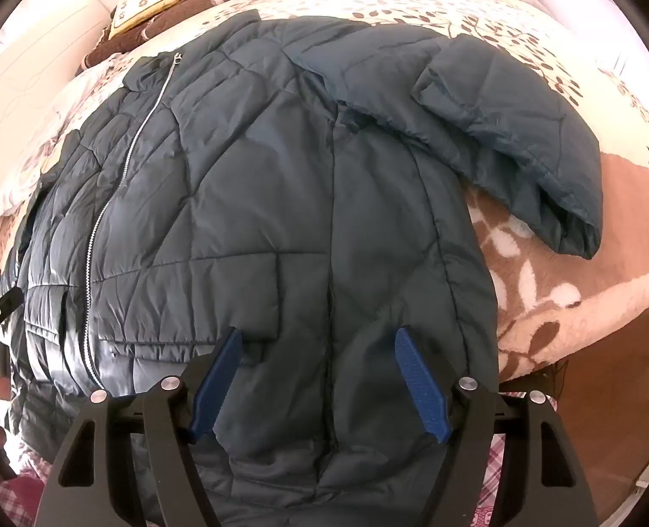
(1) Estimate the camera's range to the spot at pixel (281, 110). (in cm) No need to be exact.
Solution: About 17 cm.
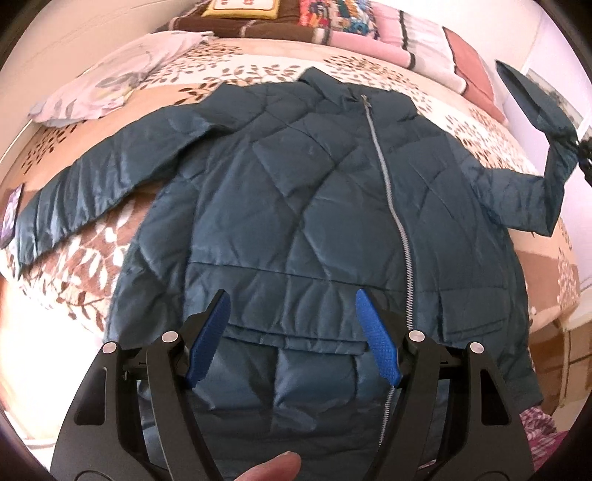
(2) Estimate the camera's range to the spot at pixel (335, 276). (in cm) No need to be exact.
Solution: About 18 cm.
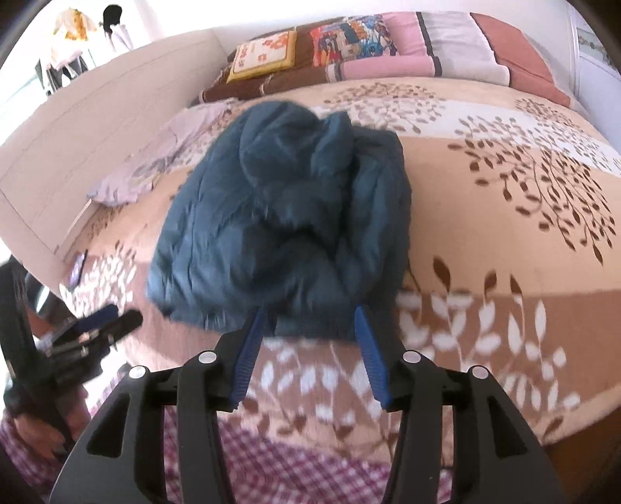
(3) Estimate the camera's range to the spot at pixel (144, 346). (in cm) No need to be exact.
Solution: About 27 cm.
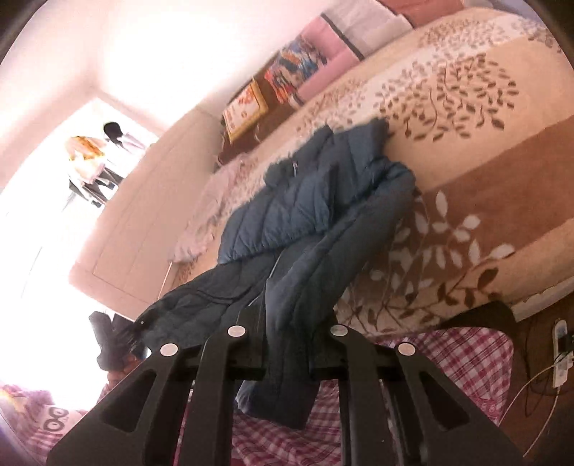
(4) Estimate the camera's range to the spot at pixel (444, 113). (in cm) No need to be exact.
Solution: About 29 cm.
